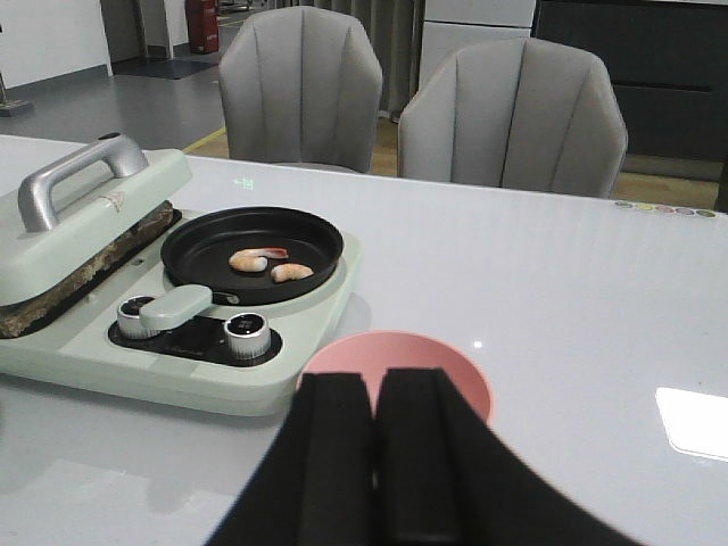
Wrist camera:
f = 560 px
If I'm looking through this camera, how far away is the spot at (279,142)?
181.0 cm
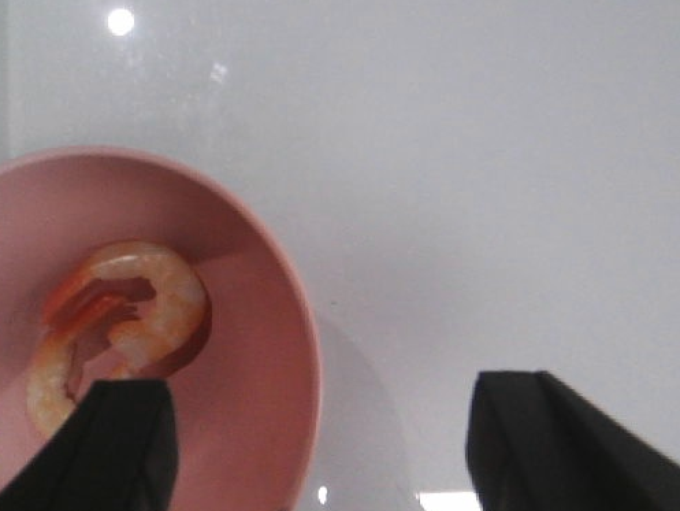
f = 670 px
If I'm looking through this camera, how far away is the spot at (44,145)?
25.1 cm
